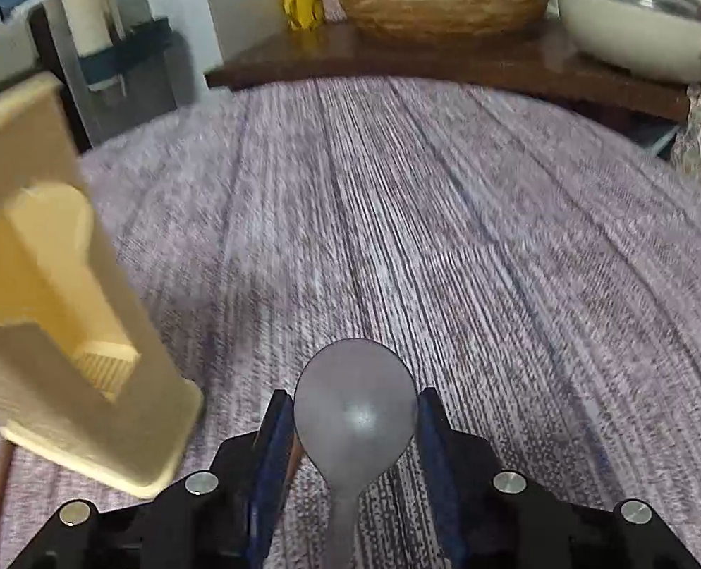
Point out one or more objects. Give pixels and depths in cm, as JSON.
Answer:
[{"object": "grey spoon", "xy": [354, 422], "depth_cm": 11.7}]

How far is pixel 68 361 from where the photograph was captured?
11.3cm

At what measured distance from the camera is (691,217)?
0.797 feet

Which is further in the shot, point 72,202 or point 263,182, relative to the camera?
point 263,182

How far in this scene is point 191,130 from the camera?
44.9 cm

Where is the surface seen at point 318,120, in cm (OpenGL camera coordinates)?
(-3.2, 16.4, -41.2)

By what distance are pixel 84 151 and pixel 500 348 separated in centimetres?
78.9

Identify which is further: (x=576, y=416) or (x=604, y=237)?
(x=604, y=237)

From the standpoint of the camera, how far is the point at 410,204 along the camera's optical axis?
286mm

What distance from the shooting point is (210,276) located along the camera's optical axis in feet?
0.851

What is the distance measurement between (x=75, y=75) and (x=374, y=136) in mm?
602

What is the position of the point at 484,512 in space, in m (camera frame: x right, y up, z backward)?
(0.025, -0.043, -0.072)

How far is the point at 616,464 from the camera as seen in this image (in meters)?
0.142

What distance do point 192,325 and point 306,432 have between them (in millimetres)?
138

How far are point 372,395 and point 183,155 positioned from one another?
36.7cm

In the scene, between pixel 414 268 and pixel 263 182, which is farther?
pixel 263 182

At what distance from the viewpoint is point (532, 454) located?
0.155 metres

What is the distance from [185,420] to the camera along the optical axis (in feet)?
0.591
